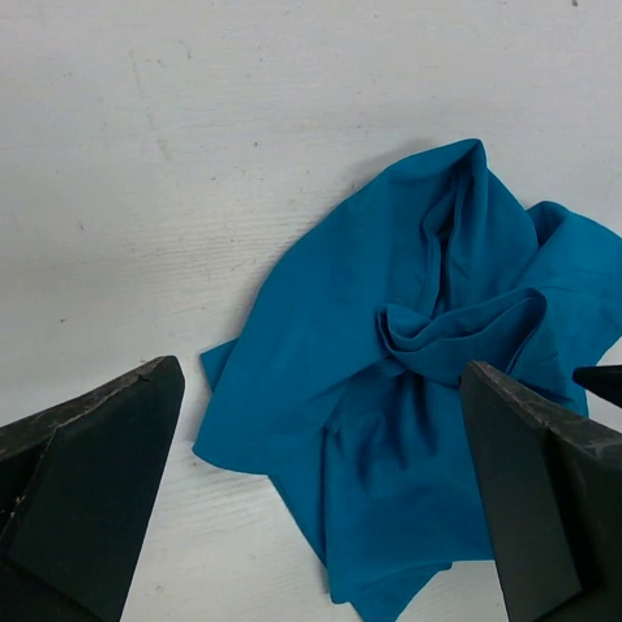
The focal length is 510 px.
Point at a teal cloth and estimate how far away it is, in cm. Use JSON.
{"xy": [429, 273], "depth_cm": 32.1}
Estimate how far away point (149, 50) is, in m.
0.294
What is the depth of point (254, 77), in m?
0.316
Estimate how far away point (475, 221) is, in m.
0.331
